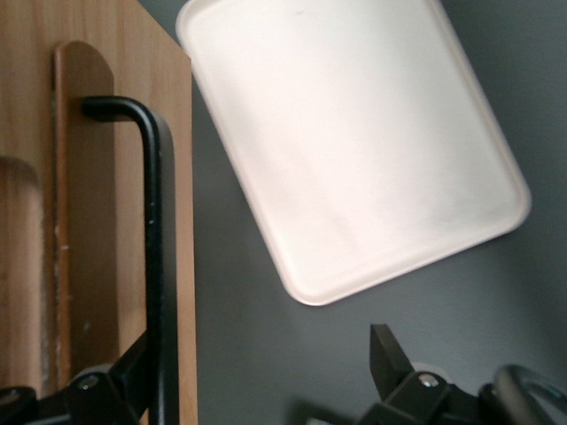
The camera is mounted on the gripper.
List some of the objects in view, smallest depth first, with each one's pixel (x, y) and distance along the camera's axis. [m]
- wooden box with handle: [72, 248]; 0.129 m
- white plastic tray: [365, 149]; 0.379 m

